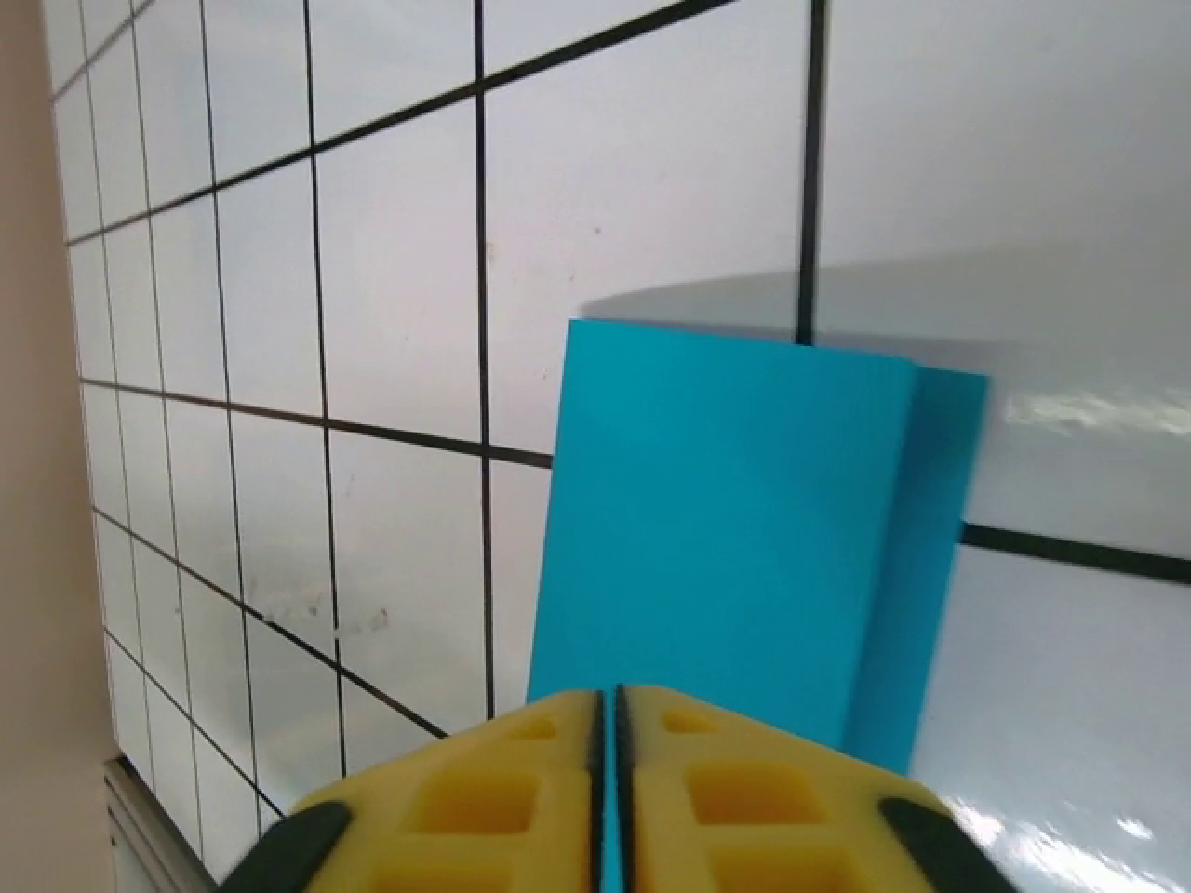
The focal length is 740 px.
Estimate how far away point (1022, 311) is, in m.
0.115
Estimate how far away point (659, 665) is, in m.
0.170
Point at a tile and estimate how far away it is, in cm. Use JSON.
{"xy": [399, 186], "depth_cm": 23.1}
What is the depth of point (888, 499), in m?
0.125
